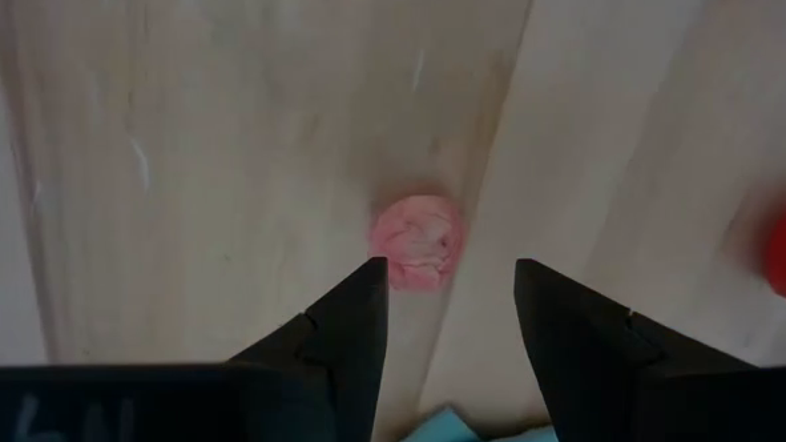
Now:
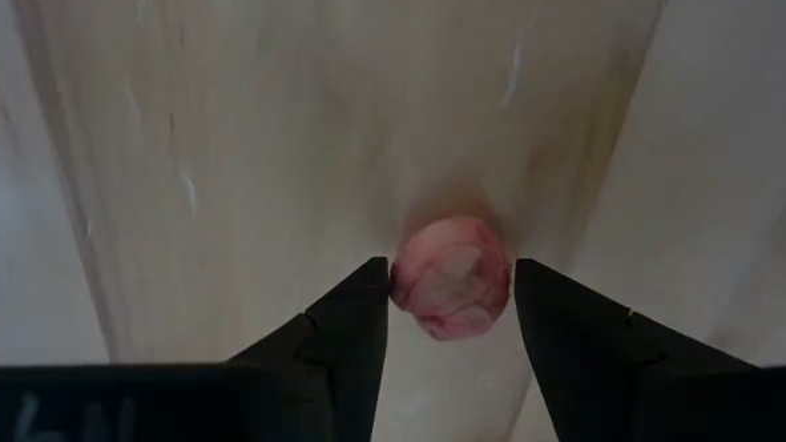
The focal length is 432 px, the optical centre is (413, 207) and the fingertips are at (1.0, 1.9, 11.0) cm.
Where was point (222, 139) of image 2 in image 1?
[176, 117]
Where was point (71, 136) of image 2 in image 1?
[30, 111]
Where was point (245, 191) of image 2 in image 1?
[194, 165]
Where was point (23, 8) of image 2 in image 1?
out of view
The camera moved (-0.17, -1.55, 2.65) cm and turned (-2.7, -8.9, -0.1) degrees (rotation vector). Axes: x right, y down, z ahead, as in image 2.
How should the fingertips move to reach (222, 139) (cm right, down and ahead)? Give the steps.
In image 1: (176, 117)
Lens distortion: small
Without the rotation = (176, 117) rotated by (2.7, 8.9, 0.1) degrees = (255, 102)
Shift in y = 102 - 139 = -37 px
Pixels from centre = 102 - 207 = -105 px
Depth = (focal length × move down - pixels from centre × move ahead) / shift = (432 × (-1.55) - (-105) × 2.65) / (-37) = (-669.6 - (-278.25)) / (-37) = -391.35 / (-37) = 10.6 cm
Right of the camera = (x - centre x) × depth / focal length = (222 - 413) × 10.6 / 432 = -4.7 cm
Down from the camera = (y - centre y) × depth / focal length = (139 - 207) × 10.6 / 432 = -1.7 cm
From the fingertips = (right, down, depth) - fingertips = (-4.7, -1.7, 10.6) - (1.0, 1.9, 11.0) = (-5.7, -3.6, -0.4) cm
Between the fingers? no
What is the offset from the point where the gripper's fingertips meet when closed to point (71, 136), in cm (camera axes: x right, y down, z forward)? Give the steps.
In image 1: (30, 111)
Lens distortion: small
Without the rotation = (30, 111) rotated by (2.7, 8.9, 0.1) degrees = (133, 101)
Shift in x = 133 - 71 = 62 px
Pixels from centre = 133 - 413 = -280 px
Depth = (focal length × move right - pixels from centre × move ahead) / shift = (432 × (-0.17) - (-280) × 2.65) / 62 = (-73.44 - (-742)) / 62 = 668.56 / 62 = 10.8 cm
Right of the camera ≈ -8.7 cm
Down from the camera ≈ -1.8 cm
From the fingertips = (right, down, depth) - fingertips = (-8.7, -1.8, 10.8) - (1.0, 1.9, 11.0) = (-9.7, -3.7, -0.2) cm
Between the fingers? no
